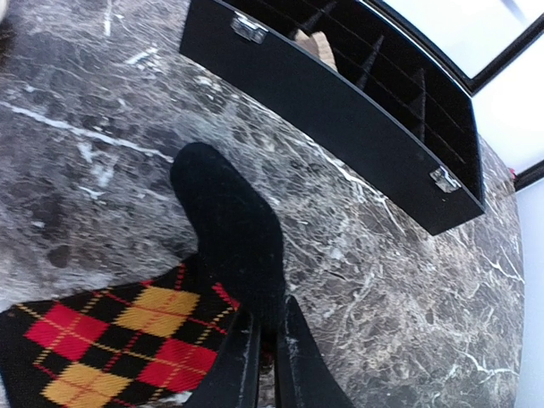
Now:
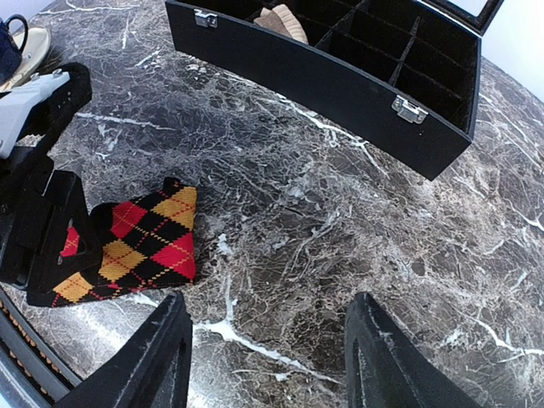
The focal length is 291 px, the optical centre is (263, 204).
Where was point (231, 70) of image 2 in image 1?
[251, 94]
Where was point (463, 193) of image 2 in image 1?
[453, 245]
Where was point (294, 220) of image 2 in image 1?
[339, 285]
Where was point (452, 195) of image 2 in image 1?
[446, 248]
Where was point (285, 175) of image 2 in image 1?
[325, 235]
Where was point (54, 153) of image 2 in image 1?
[12, 179]
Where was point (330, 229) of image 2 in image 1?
[368, 291]
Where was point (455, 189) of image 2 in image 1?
[448, 242]
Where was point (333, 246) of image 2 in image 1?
[372, 308]
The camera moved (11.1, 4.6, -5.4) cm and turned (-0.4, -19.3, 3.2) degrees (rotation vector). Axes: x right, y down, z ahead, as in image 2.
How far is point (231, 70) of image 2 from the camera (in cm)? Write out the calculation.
Same point in image 1: (251, 94)
Lens distortion: too large to triangulate
Estimated depth ≈ 31.4 cm
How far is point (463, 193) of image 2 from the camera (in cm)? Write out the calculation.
Same point in image 1: (453, 245)
Lens distortion: too large to triangulate
Estimated depth ≈ 27.0 cm
